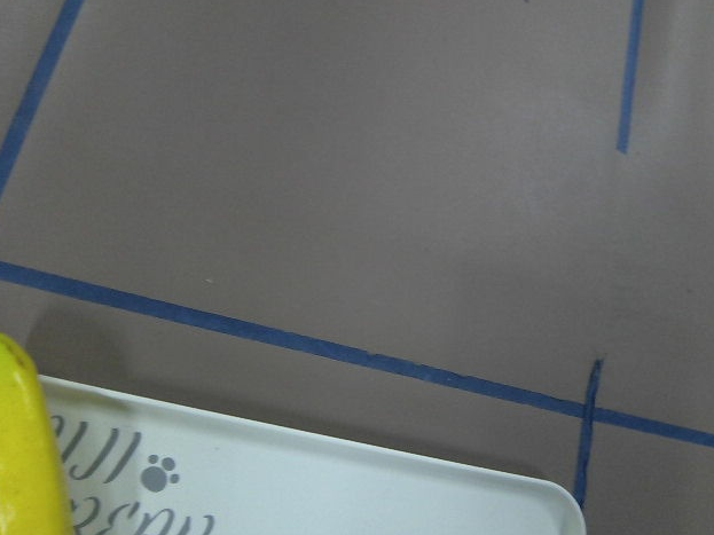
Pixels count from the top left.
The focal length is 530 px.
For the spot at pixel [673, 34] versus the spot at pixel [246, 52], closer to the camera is the spot at pixel [246, 52].
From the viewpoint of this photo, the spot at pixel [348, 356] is thirty-three centimetres away.
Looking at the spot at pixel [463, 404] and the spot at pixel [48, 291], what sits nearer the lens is the spot at pixel [48, 291].
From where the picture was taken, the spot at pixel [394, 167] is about thirty-seven centimetres away.
